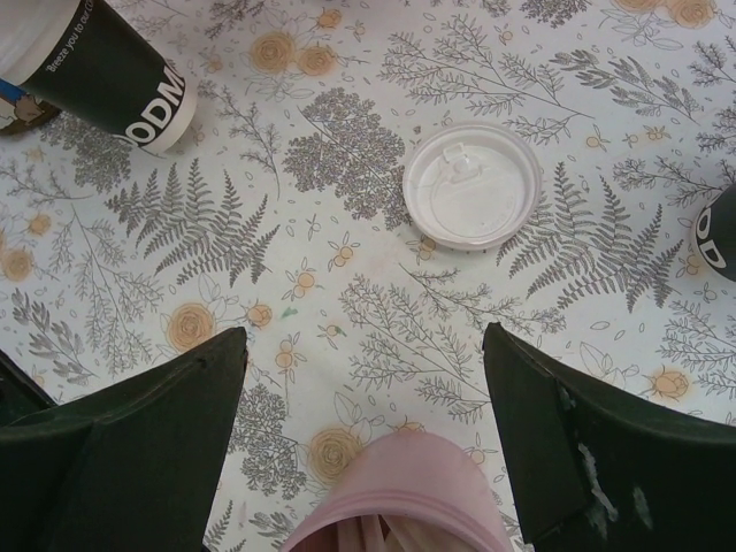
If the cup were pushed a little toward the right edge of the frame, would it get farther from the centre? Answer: no
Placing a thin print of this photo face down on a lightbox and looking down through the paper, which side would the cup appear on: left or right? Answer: right
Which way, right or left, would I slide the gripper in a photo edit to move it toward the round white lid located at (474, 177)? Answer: right
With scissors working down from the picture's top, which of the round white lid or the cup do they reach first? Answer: the cup
